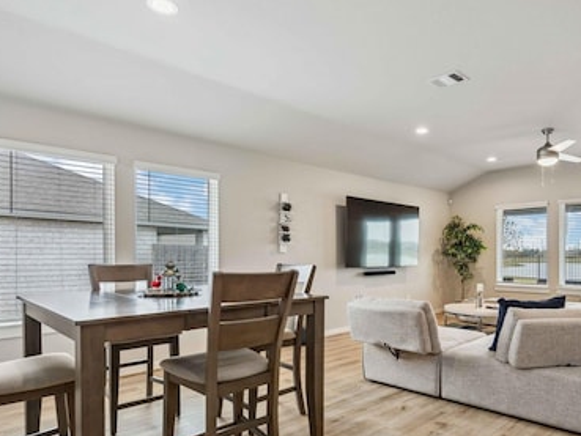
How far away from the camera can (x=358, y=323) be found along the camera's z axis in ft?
11.3

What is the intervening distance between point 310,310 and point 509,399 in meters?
1.55

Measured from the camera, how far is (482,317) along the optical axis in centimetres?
462

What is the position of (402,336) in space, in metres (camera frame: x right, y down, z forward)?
(0.86, 0.91, 3.11)

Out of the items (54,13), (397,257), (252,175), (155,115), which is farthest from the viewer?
(397,257)

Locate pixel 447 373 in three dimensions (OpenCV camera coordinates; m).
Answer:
(1.19, 1.17, 2.99)

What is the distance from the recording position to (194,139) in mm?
4764

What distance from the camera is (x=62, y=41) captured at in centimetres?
321

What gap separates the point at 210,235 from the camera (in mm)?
4821

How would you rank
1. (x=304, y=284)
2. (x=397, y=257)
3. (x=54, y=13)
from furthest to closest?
(x=397, y=257), (x=304, y=284), (x=54, y=13)

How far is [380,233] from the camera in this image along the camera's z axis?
21.2 ft

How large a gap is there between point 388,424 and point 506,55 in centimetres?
280

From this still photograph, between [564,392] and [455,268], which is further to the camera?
[455,268]

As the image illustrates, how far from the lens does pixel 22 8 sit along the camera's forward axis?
2854 mm

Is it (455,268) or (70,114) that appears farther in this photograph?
(455,268)

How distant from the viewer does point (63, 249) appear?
12.9 ft

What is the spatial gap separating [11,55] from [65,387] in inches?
94.9

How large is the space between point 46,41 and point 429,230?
20.2 ft

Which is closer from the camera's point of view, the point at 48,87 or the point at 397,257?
the point at 48,87

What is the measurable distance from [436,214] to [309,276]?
5121 millimetres

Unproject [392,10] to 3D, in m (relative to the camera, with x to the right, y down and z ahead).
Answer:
(0.64, -1.25, 2.68)

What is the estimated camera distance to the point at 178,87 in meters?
3.85

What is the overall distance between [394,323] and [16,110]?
3420 mm
